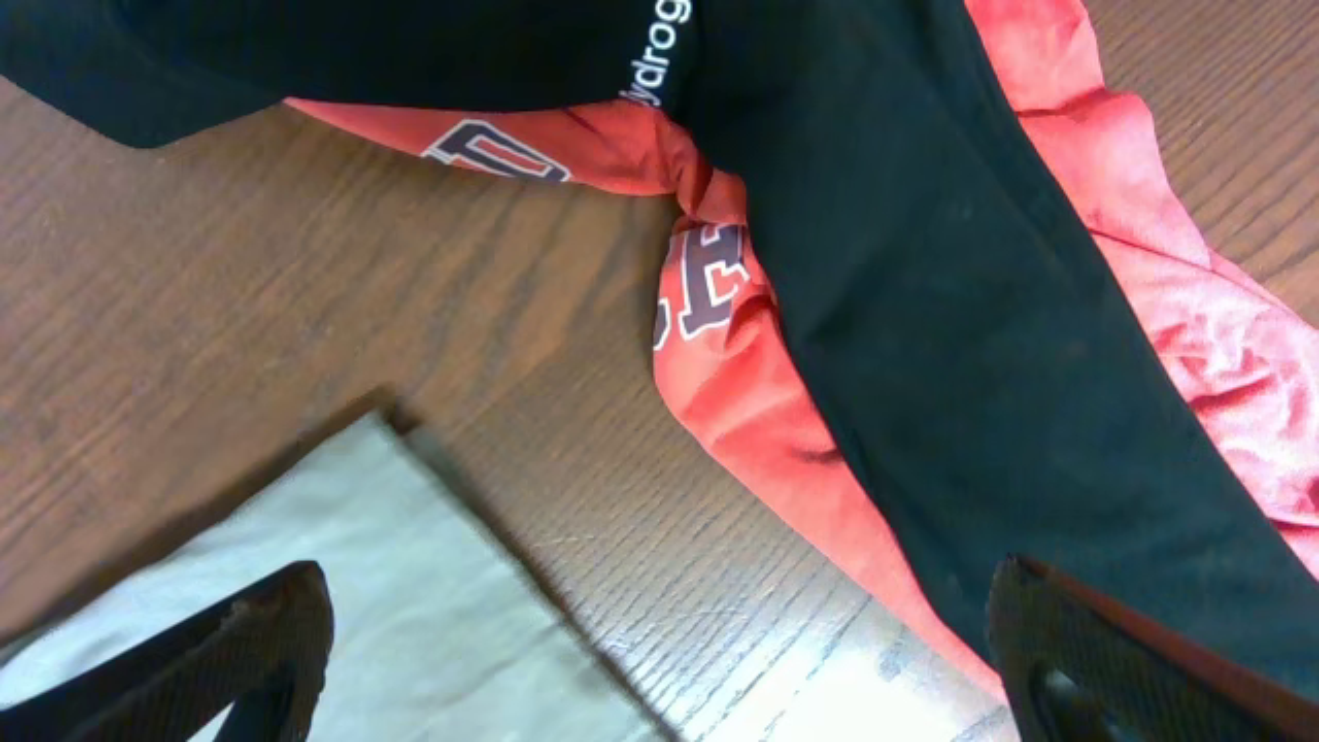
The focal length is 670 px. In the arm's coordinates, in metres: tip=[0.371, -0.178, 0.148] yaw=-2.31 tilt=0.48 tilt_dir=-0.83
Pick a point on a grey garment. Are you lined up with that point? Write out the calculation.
Grey garment: pixel (460, 658)
Spot straight below the gripper: (636, 483)
Gap right in the picture ≈ -0.065 m
Gap up in the picture ≈ -0.065 m
Picture right, in the arm's axes = (cos(yaw), sin(yaw)) = (cos(-2.31), sin(-2.31)) = (-0.674, -0.739)
Picture up, in the arm's axes = (-sin(yaw), cos(yaw)) = (0.739, -0.674)
Move = gap right × picture right + gap up × picture up = -0.065 × (-0.674, -0.739) + (-0.065) × (0.739, -0.674) = (-0.004, 0.092) m
New position = tip + move = (0.371, -0.178) + (-0.004, 0.092) = (0.367, -0.086) m
Length of the move = √((-0.004)² + 0.092²) = 0.092 m
Lined up (within 0.02 m)? 0.092 ≥ 0.02, so no
